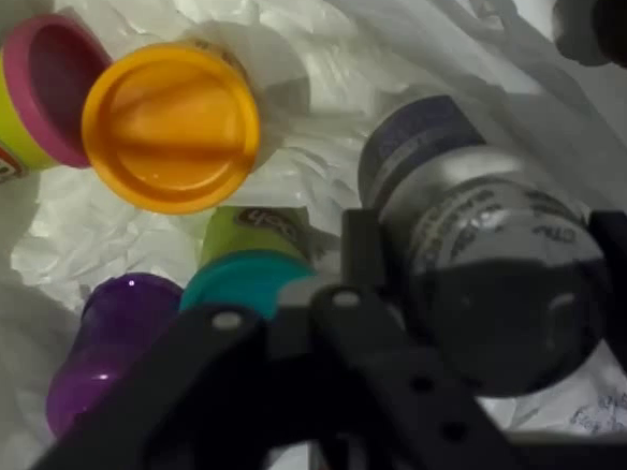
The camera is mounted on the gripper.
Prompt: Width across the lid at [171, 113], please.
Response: about 5.0 cm

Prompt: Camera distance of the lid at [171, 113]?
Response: about 22.7 cm

